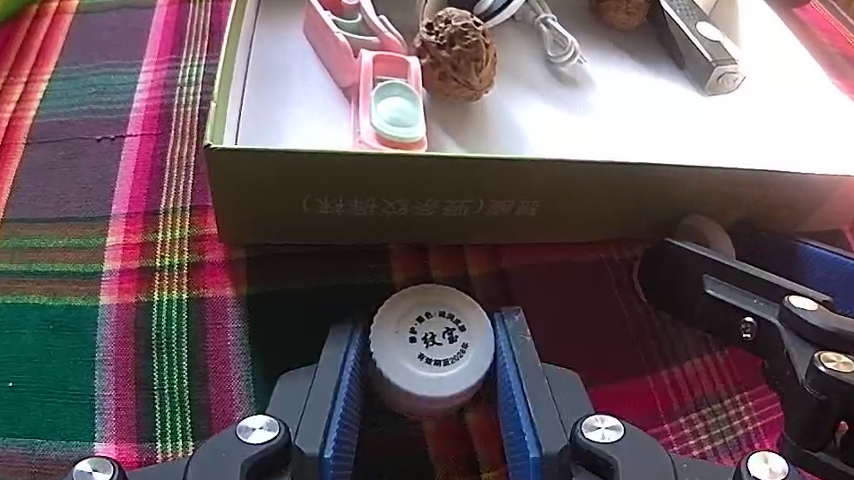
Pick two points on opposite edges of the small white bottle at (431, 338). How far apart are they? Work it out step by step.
True size: about 2.8 cm
Edges: (426, 283), (439, 412)
Apparent size = sqrt((439 - 426)^2 + (412 - 283)^2) = 130 px
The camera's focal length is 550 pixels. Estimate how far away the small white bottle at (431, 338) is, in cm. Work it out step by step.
Depth = focal length * true size / apparent size = 550 * 2.8 / 130 = 11.8 cm
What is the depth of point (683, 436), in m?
0.124
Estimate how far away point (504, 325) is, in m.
0.112
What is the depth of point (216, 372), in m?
0.116
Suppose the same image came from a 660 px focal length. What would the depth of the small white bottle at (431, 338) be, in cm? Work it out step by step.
Depth = focal length * true size / apparent size = 660 * 2.8 / 130 = 14.2 cm
